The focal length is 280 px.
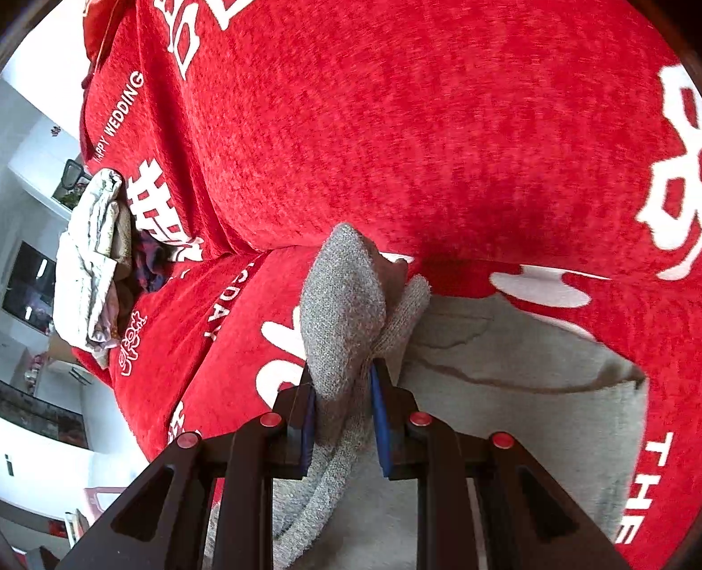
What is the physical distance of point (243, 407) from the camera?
28.6 centimetres

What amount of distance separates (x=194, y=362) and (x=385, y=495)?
379 millimetres

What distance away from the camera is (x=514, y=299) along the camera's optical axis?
220mm

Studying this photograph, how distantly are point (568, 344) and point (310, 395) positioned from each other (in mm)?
202

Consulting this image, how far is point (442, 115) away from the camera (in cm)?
13.4

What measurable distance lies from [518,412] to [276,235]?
0.33 meters

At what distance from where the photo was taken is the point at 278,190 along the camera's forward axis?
25.4 cm

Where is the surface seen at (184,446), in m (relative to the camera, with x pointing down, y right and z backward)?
(0.043, -0.045, -0.054)

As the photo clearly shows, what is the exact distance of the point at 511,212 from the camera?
16.1cm

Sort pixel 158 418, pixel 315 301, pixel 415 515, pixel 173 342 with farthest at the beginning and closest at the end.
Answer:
pixel 173 342, pixel 158 418, pixel 415 515, pixel 315 301

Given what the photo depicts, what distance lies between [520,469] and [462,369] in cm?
16.4

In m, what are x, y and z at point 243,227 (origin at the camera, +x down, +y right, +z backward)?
(-0.086, -0.156, -0.376)

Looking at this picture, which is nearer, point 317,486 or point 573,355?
point 317,486

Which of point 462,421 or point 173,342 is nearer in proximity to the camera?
point 462,421

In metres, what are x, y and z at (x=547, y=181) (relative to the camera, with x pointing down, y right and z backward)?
(-0.064, 0.119, -0.127)

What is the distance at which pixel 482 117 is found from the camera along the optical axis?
12.3 cm

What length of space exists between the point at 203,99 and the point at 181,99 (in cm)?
7.9

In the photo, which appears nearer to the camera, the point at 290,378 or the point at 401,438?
the point at 401,438

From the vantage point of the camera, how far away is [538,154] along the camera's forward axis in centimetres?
11.8

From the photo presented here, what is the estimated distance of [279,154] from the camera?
21.6cm

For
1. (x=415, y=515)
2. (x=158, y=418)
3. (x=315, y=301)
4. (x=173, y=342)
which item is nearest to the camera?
(x=315, y=301)

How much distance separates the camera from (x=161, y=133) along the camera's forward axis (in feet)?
0.93

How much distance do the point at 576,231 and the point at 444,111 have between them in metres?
0.12
